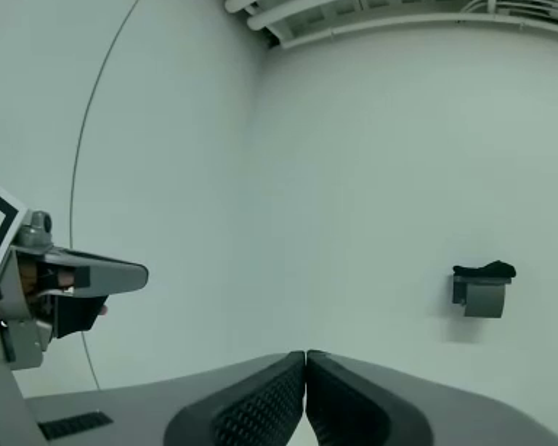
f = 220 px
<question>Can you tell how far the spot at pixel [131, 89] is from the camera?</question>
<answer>28.5 inches</answer>
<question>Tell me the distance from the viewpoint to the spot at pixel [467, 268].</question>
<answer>22.7 inches</answer>
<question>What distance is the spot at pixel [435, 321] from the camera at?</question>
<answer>24.8 inches</answer>
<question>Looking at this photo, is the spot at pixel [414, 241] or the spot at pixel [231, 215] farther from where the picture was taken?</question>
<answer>the spot at pixel [231, 215]</answer>
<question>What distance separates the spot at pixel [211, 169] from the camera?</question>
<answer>43.0 inches</answer>
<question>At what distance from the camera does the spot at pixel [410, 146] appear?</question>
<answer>33.3 inches</answer>
